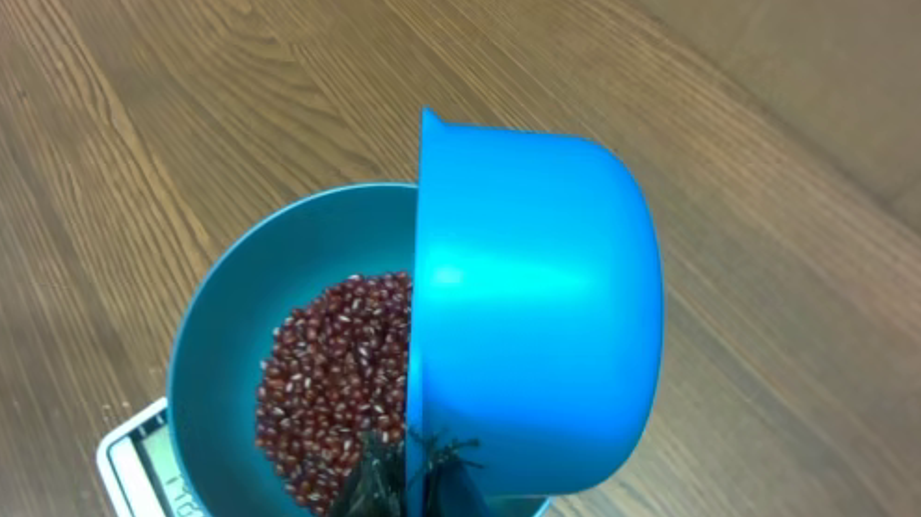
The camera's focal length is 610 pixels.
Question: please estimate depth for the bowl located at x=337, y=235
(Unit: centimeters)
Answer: 29.8 cm or so.

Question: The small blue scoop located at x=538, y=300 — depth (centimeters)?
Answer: The camera is 10.0 cm from the small blue scoop located at x=538, y=300.

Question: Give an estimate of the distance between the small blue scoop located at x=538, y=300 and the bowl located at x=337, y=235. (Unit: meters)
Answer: approx 0.208 m

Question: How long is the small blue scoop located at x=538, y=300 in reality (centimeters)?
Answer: It's 6.9 cm long.

